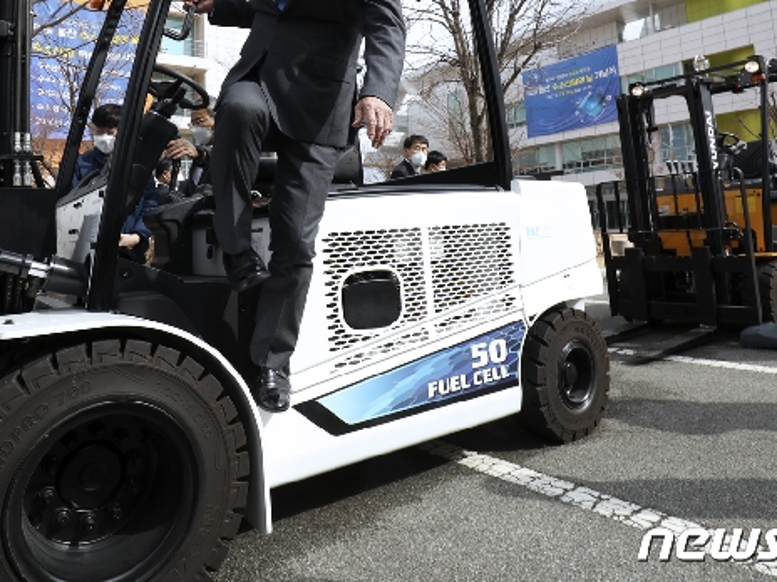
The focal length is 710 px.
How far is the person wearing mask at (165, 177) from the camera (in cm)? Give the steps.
Opposite edges: (163, 157), (164, 203)
Actual size ≈ 27.9 cm
Size in pixels = sqrt((164 - 163)^2 + (203 - 157)^2) = 46 px
Depth = focal length * actual size / size in pixels = 710 * 27.9 / 46 = 430.6 cm
